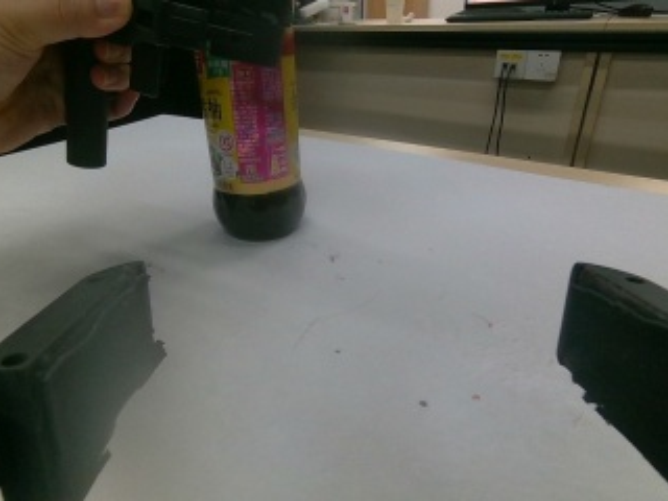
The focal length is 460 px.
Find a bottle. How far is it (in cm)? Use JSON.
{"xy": [249, 90], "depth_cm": 26.8}
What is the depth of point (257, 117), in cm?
27.6
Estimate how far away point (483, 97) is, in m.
1.44
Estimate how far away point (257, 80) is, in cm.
26.7
